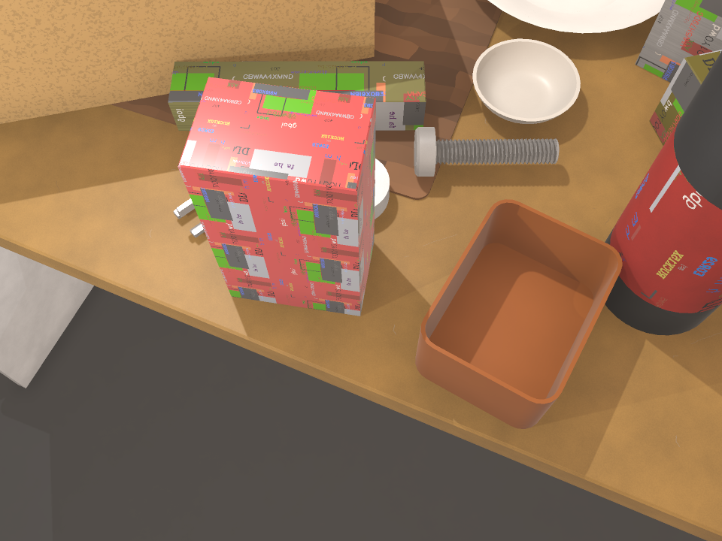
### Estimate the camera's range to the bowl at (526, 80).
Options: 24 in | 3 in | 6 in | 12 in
24 in

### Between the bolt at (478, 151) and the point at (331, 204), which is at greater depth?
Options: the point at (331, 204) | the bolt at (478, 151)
the bolt at (478, 151)

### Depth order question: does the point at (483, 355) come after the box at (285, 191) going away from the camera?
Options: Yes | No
Yes

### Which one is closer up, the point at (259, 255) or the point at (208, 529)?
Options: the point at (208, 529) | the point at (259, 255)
the point at (259, 255)

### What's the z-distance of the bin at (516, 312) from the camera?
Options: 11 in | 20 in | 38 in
20 in

